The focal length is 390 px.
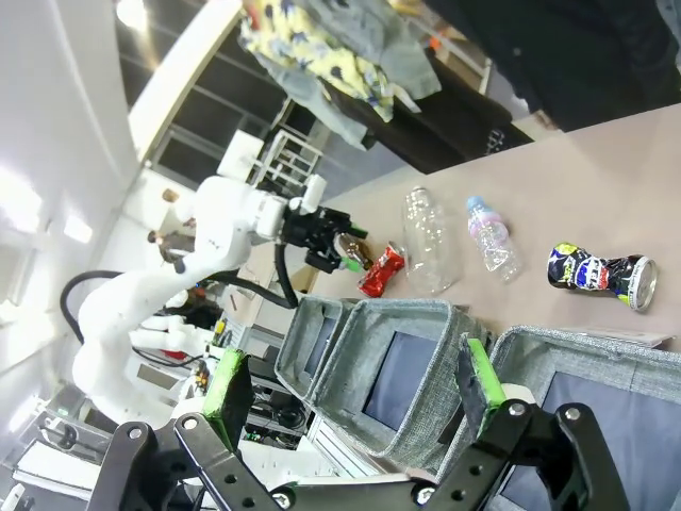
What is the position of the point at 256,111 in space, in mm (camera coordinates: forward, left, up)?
(5601, 1302, 2337)

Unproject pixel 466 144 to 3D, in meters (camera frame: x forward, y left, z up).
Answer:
(1.205, -0.417, 0.393)

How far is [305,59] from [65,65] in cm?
229.1

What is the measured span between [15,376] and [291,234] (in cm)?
393.8

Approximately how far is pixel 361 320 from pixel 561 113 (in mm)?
525

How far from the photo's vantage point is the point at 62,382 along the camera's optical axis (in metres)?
4.058

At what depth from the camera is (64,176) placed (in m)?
2.877

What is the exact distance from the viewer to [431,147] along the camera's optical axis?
1.195 m

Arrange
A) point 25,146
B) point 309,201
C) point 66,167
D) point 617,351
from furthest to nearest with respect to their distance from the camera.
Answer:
point 66,167 → point 25,146 → point 309,201 → point 617,351

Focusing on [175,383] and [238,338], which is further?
[175,383]

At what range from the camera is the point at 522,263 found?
51.5 cm

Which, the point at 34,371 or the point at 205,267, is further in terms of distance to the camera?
the point at 34,371

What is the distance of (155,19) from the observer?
378.5cm

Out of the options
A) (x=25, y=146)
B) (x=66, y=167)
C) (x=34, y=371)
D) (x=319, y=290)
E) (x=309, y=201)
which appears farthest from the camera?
(x=34, y=371)

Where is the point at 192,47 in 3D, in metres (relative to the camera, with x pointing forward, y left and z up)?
(4.738, 2.160, 3.114)

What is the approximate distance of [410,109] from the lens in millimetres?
1067

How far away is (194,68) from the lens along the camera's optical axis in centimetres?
486.4

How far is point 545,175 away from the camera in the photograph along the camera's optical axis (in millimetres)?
532

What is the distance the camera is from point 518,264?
1.688 ft

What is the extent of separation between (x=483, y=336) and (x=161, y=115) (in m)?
5.684

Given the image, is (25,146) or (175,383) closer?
(25,146)

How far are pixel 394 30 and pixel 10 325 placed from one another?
3.702 m

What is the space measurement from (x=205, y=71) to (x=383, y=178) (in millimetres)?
3813
